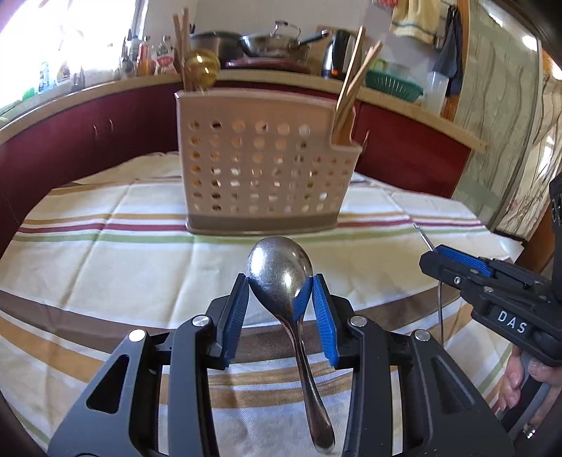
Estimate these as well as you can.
Input: From the camera, how far is the steel spoon at (x=279, y=263)?
Output: 4.9 inches.
Input: Estimate depth: the beige perforated utensil caddy at (x=263, y=168).
Output: 7.6 inches.
Input: How far does the camera sit from the striped tablecloth at (x=105, y=281)?
Output: 6.0 inches.
Input: How far away from the viewer does the spot at (x=280, y=246) sit?
Output: 5.2 inches.
Input: Looking at this photo, what's the depth of the spot at (x=461, y=244)?
Output: 11.5 inches.
Input: Measure how far the steel spoon at (x=279, y=263) and the beige perforated utensil caddy at (x=263, y=168) are from each other.
Output: 4.0 inches.
Input: Give the depth of the spot at (x=122, y=137) relative to the camera.
Output: 22.1 inches.
